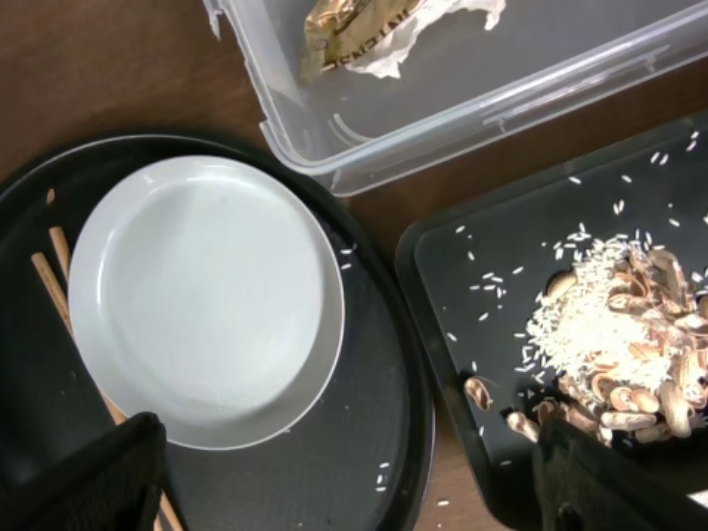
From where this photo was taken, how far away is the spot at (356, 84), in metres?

0.289 metres

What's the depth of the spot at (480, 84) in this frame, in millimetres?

280 millimetres

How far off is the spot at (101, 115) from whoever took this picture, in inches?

12.7 inches

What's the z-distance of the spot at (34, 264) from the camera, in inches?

13.1 inches

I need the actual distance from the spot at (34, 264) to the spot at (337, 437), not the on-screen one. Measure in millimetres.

244 millimetres

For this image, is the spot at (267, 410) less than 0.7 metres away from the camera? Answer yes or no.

yes

